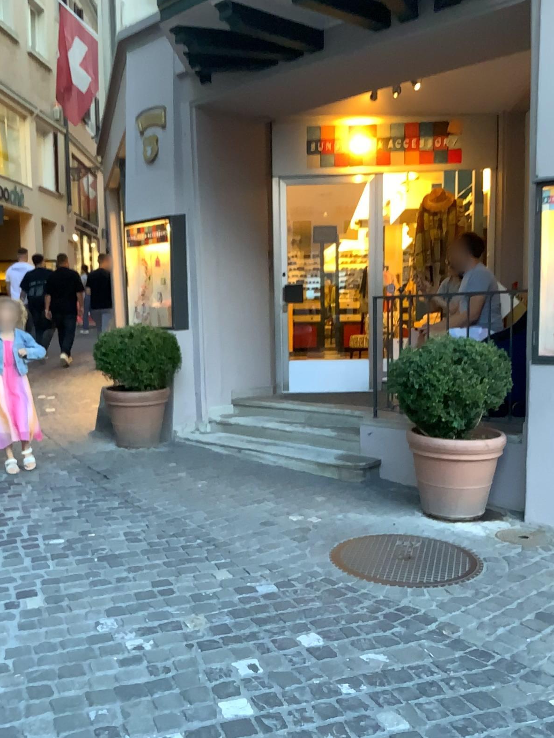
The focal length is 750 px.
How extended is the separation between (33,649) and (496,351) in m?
2.89

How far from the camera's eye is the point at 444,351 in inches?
164

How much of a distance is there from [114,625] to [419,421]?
218 centimetres

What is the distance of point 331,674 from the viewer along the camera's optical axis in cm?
250

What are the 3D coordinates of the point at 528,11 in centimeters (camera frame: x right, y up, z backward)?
(139, 198, -424)

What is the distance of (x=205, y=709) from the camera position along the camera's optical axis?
2273 mm

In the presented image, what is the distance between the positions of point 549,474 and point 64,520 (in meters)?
2.70

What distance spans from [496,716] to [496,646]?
487 mm

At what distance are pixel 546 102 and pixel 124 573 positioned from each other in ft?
10.7

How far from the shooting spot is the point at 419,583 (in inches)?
132

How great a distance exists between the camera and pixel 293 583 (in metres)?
3.30

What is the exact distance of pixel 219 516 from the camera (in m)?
4.27

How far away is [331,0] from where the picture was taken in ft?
15.3

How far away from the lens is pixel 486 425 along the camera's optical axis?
462cm

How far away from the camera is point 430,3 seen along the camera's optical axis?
4.54 m

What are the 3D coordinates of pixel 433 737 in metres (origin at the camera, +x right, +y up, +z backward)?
(0.46, -1.07, -2.16)

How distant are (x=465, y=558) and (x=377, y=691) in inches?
54.2

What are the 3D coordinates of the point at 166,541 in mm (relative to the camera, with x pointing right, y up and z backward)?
(-568, -888, -3829)
